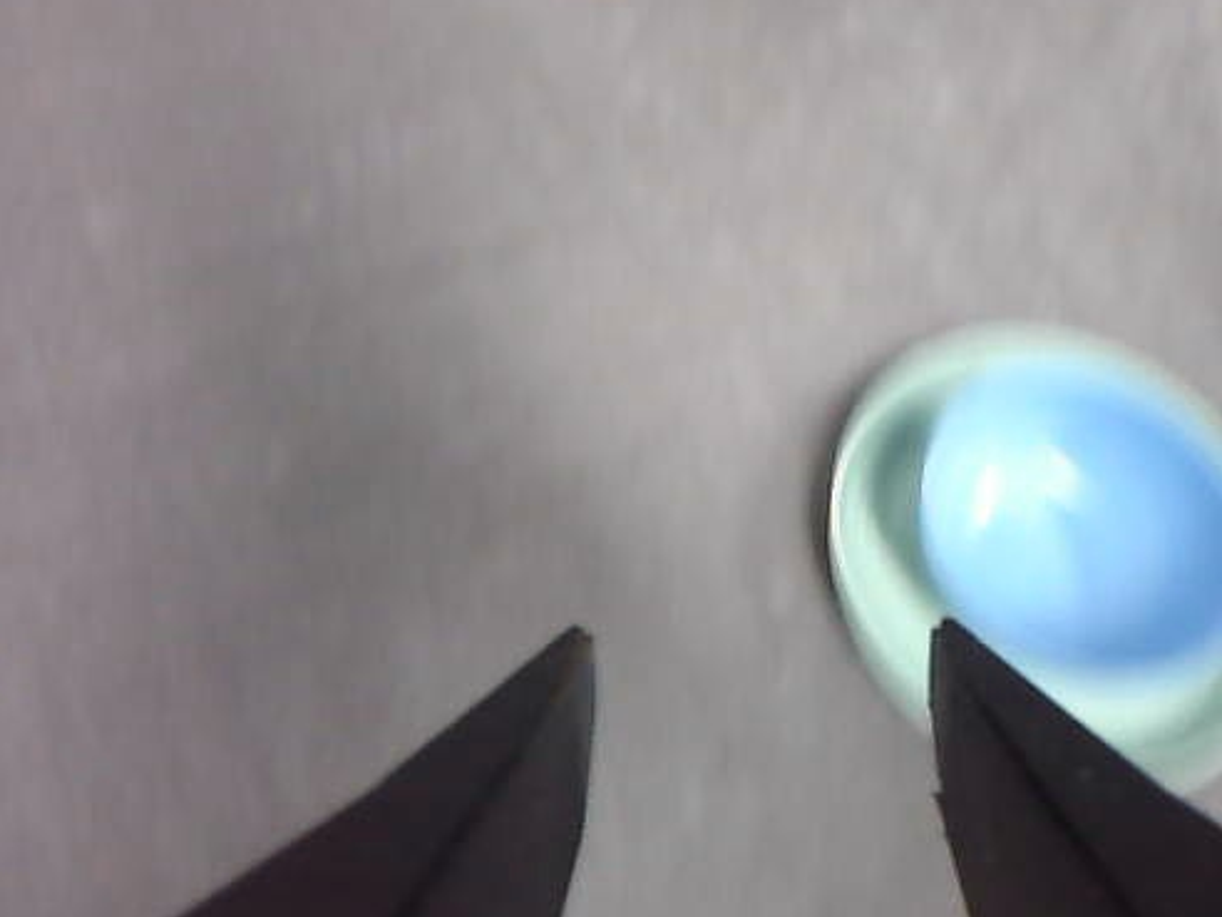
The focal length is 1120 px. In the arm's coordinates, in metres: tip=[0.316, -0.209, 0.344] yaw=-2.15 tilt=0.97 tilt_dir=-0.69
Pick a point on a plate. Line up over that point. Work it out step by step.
Plate: pixel (878, 533)
Going straight down, the gripper lands: below the picture
Error right in the picture ≈ 0.094 m
Error up in the picture ≈ 0.174 m
Picture right, in the arm's axes = (cos(yaw), sin(yaw)) = (cos(-2.15), sin(-2.15)) = (-0.547, -0.837)
Picture up, in the arm's axes = (-sin(yaw), cos(yaw)) = (0.837, -0.547)
Move = error right × picture right + error up × picture up = 0.094 × (-0.547, -0.837) + 0.174 × (0.837, -0.547) = (0.094, -0.174) m
Target = tip + move = (0.316, -0.209) + (0.094, -0.174) = (0.410, -0.383) m
Length of the move = √(0.094² + (-0.174)²) = 0.198 m
Lined up before the move (within 0.02 m)? 0.198 ≥ 0.02, so no
